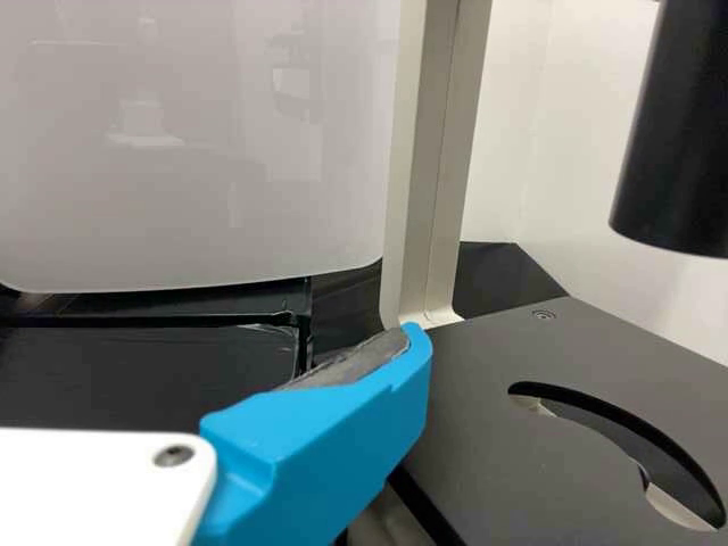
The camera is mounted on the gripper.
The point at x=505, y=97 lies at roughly 76.6 cm from the camera.
